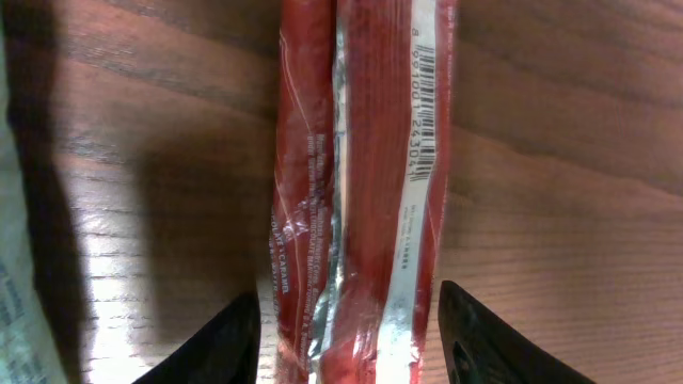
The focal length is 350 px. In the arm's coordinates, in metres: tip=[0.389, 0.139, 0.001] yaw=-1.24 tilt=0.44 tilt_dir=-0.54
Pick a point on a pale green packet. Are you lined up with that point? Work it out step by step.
Pale green packet: at (29, 358)
Spot straight below the gripper: (337, 317)
Error right in the image ≈ -0.065 m
Error up in the image ≈ 0.007 m (measured in the arm's xy plane; from this camera angle, the point appears below the landing spot)
Image right, in the arm's axes = (cos(yaw), sin(yaw)) = (cos(-1.24), sin(-1.24)) = (0.325, -0.946)
Image up, in the arm's axes = (-sin(yaw), cos(yaw)) = (0.946, 0.325)
Move = error right × image right + error up × image up = -0.065 × (0.325, -0.946) + 0.007 × (0.946, 0.325) = (-0.015, 0.064) m
Target = tip + move = (0.389, 0.139) + (-0.015, 0.064) = (0.374, 0.203) m
Distance to move = √((-0.015)² + 0.064²) = 0.066 m
Lined up (within 0.02 m)? 0.066 ≥ 0.02, so no
